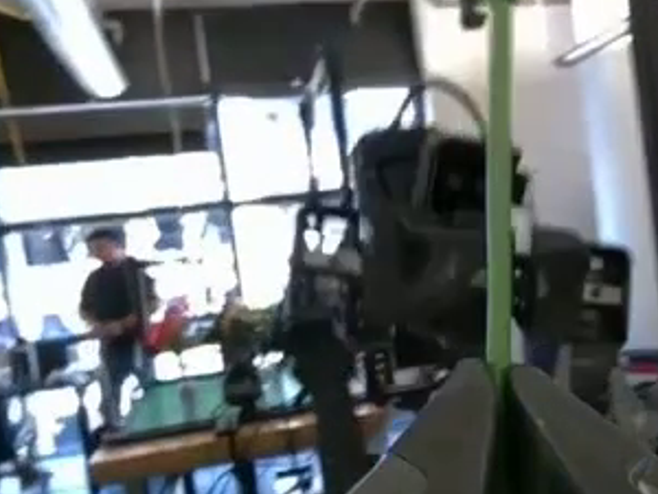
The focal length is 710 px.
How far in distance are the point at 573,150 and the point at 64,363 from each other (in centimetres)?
349.7

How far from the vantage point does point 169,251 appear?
442.7 cm

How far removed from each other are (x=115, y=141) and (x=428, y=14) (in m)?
2.441

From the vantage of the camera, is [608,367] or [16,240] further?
[16,240]

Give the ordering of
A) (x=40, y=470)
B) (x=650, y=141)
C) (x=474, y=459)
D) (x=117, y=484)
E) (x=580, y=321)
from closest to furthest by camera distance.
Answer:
1. (x=474, y=459)
2. (x=580, y=321)
3. (x=650, y=141)
4. (x=117, y=484)
5. (x=40, y=470)

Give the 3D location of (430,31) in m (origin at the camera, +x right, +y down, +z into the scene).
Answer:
(0.780, -1.613, 5.352)

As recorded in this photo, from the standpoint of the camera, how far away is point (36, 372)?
12.582ft

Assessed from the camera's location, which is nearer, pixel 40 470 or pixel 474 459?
pixel 474 459

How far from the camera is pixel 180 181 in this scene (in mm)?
4651

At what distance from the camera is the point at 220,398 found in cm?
229.0

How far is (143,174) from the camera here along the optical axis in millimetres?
4621

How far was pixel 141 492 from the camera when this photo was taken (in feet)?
6.192

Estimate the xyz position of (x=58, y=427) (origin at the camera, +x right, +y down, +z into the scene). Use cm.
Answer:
(-148.0, 100.4, 414.9)

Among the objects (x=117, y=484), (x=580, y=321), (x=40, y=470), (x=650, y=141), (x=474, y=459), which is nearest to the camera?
(x=474, y=459)

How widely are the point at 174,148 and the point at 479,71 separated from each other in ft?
7.547

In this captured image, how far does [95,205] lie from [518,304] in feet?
14.476

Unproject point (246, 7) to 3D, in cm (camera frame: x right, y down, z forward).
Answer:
(-54.9, -166.4, 516.4)

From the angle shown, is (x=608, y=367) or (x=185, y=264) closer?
(x=608, y=367)

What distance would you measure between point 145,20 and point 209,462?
147.96 inches

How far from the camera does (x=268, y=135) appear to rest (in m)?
4.771

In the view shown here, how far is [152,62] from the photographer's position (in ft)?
16.087

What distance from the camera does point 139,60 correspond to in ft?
16.033

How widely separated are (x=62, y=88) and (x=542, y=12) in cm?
326.3
